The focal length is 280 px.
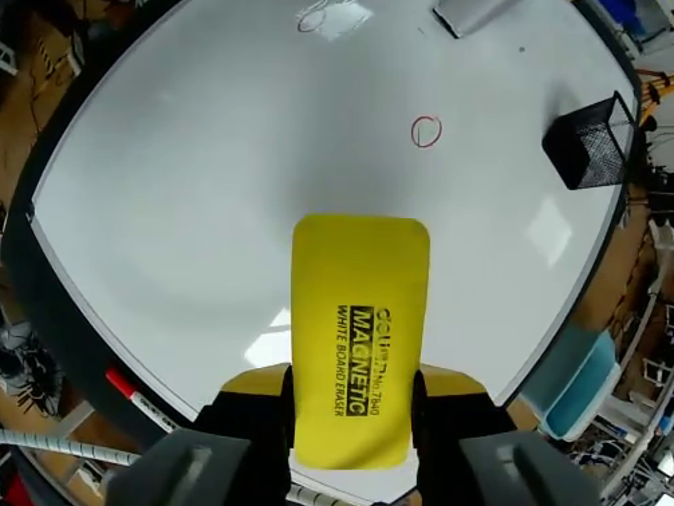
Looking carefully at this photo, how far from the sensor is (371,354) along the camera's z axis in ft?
0.304

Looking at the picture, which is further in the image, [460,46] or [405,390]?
[460,46]

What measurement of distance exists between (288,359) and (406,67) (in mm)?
283

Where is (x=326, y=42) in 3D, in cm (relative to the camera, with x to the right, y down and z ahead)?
(-1.3, -19.4, 20.8)

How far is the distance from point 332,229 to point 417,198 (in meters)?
0.153

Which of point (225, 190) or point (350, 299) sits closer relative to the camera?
point (350, 299)

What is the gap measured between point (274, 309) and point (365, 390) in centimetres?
14.3

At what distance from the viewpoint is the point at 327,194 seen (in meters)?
0.220

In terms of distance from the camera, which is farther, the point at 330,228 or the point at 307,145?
the point at 307,145

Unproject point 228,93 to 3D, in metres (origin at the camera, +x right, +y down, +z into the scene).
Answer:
(-0.097, -0.138, 0.205)

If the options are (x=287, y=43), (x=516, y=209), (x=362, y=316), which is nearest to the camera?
(x=362, y=316)

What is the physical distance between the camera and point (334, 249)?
9.4 cm

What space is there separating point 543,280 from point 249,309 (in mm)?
295

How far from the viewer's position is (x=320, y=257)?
0.308ft

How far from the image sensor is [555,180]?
0.238 m

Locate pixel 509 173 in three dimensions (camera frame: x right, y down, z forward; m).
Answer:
(0.169, -0.078, 0.232)

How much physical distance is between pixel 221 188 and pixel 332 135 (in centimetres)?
10.0

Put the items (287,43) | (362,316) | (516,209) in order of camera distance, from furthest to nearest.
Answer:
1. (516,209)
2. (287,43)
3. (362,316)

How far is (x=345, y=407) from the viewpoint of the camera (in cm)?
9.2

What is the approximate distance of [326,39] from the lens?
0.682 ft

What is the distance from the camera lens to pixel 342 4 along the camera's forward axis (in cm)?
20.5

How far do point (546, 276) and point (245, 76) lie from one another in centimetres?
36.1

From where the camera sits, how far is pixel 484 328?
0.792 feet
